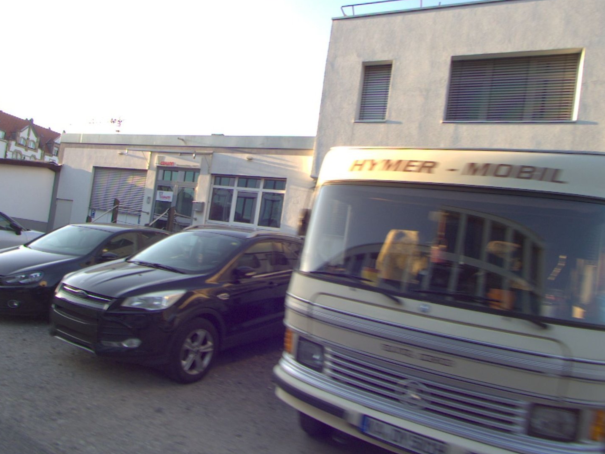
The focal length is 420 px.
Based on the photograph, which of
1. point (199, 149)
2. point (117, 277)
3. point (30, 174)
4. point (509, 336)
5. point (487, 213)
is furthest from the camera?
point (30, 174)

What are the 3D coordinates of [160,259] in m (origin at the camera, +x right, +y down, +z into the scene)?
(-1.79, 0.39, 5.09)

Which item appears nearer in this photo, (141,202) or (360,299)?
(360,299)

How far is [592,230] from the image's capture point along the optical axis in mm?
3761

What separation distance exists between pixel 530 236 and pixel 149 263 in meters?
4.18

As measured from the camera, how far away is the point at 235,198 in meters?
14.3

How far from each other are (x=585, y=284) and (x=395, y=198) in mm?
1966

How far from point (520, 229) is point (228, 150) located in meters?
11.5

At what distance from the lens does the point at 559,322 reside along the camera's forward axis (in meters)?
2.46

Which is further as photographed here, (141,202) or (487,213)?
(141,202)

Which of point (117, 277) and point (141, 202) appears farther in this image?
point (141, 202)

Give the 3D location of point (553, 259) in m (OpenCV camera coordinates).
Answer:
(2.33, 0.29, 4.10)

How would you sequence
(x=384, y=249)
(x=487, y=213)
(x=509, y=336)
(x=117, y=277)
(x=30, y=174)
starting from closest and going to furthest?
1. (x=509, y=336)
2. (x=487, y=213)
3. (x=117, y=277)
4. (x=384, y=249)
5. (x=30, y=174)

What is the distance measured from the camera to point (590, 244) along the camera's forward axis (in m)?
3.86

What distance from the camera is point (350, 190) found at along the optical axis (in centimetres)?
355

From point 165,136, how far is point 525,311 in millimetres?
14729

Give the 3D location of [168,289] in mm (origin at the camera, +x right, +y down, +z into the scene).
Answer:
(-1387, 618, 4151)

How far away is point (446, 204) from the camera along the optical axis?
122 inches

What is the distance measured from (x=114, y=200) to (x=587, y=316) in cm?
1371

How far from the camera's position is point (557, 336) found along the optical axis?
246 centimetres

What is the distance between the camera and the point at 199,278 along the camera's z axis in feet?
14.7

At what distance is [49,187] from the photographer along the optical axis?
17132mm

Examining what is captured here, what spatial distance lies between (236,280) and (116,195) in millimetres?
13206
